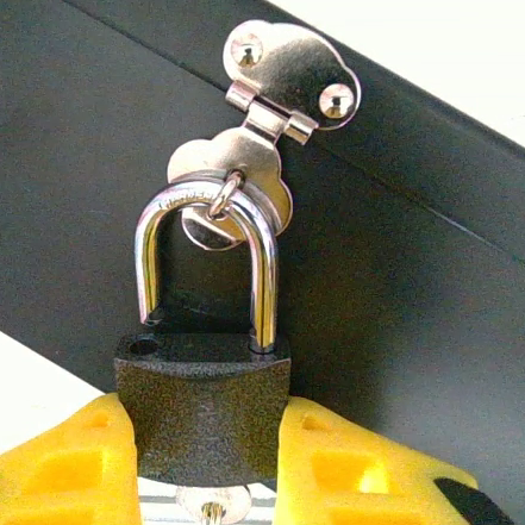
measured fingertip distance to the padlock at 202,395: 0.018 m.
